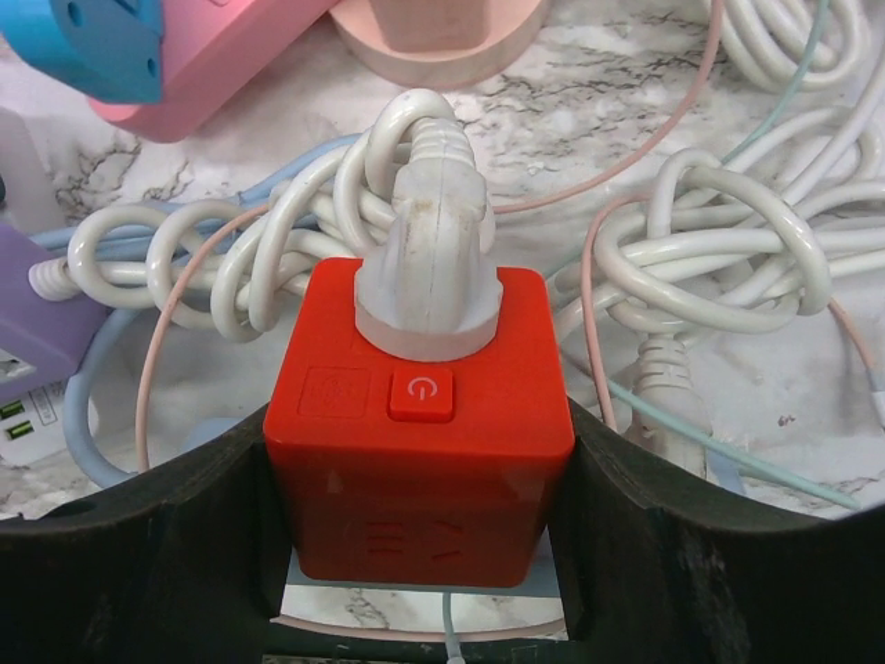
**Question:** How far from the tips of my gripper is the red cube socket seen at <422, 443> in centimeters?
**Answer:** 5.2 cm.

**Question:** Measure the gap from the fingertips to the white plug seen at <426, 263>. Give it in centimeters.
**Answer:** 5.9 cm.

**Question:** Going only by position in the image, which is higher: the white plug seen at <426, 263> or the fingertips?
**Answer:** The white plug seen at <426, 263>.

